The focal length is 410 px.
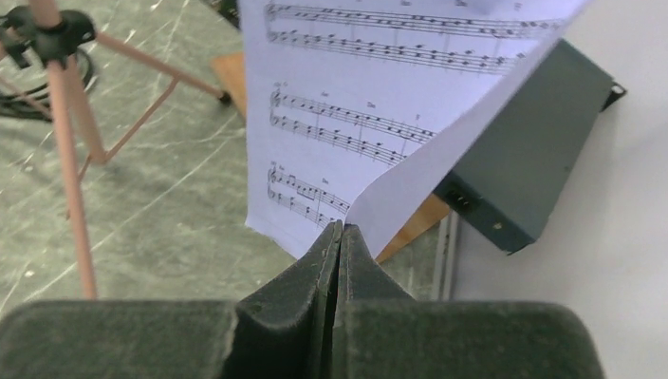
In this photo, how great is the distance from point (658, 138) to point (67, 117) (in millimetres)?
588

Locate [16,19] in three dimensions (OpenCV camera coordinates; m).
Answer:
(-0.265, -0.142, 0.354)

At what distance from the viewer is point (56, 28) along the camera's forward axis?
35.6 cm

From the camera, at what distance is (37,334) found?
0.033 metres

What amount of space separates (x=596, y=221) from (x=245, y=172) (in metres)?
0.480

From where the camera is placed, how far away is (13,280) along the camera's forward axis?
1.629ft

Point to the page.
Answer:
(375, 79)

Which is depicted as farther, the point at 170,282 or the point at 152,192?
the point at 152,192

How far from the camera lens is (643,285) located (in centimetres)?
37.1

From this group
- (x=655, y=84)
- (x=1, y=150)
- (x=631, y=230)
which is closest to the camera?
(x=631, y=230)

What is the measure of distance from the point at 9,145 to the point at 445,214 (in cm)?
64.2

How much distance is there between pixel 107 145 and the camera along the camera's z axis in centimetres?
60.1

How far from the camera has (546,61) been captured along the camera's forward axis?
0.457 meters

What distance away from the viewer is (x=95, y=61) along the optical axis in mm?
656

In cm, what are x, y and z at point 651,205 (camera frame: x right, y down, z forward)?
(32.0, 1.6, 39.3)

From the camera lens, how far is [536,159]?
15.00 inches

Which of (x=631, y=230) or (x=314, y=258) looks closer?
(x=314, y=258)

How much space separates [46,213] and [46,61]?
10.15 inches

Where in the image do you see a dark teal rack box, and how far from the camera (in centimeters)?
(517, 164), 37.0 centimeters
